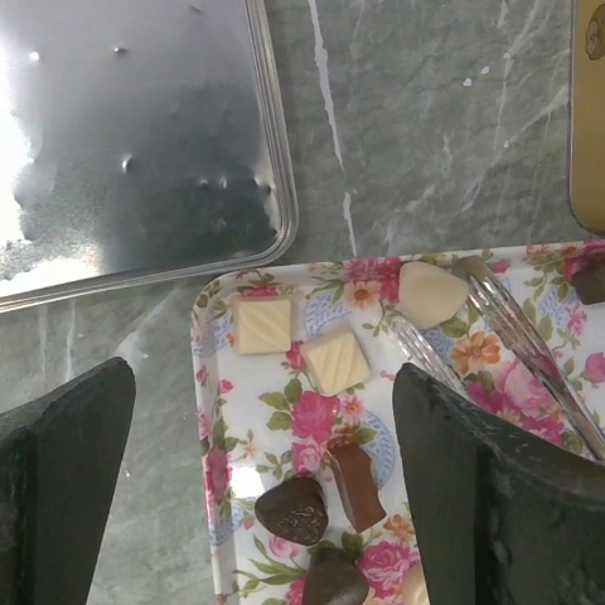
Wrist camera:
Q: Report the depth value at the chocolate. Report lengths in cm. Number only.
A: 24.9
Q: Determine whether the chocolate is narrower than 5 centimetres.
A: yep
